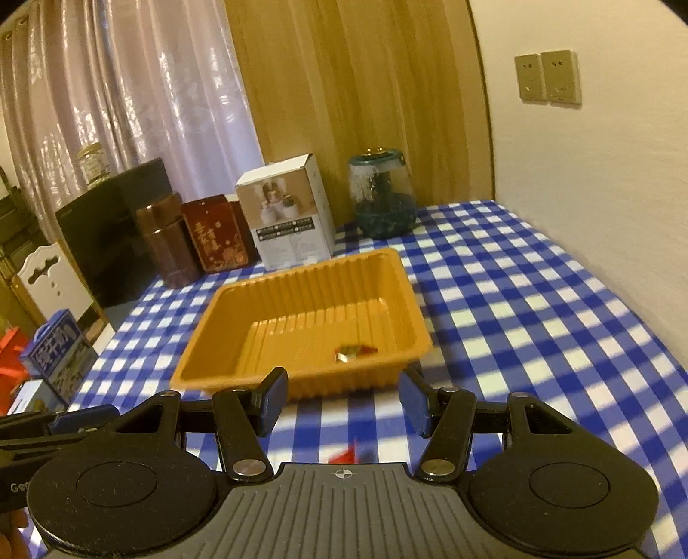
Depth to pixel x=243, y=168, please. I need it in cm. About 142.7 cm from the camera.
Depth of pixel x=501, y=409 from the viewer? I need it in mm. Close to 82 mm.
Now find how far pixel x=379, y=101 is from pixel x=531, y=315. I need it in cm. That's roughly 51.1 cm.
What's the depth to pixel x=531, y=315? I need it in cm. I'd estimate 36.5 cm.
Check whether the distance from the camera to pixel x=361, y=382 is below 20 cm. no
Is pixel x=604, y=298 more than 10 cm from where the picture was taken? yes
